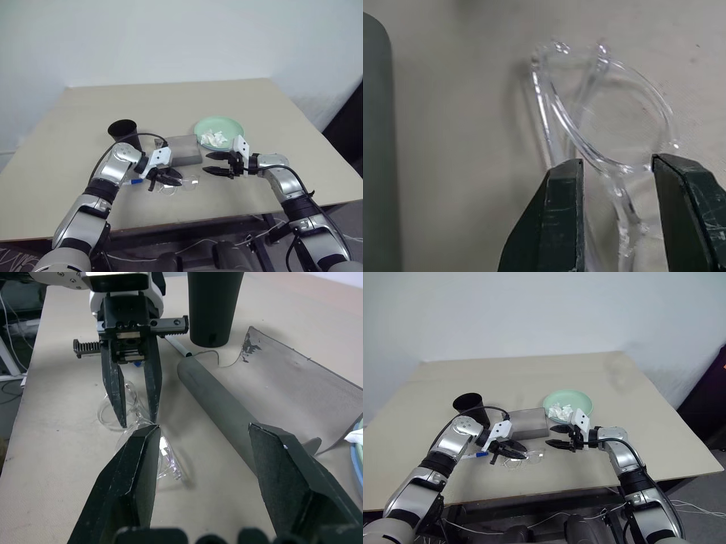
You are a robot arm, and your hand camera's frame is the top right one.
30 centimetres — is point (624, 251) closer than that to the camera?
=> yep
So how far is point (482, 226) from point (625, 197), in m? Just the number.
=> 0.045
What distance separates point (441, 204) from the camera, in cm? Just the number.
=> 12.3
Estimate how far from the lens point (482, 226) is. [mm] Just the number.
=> 119
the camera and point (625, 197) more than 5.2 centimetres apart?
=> yep
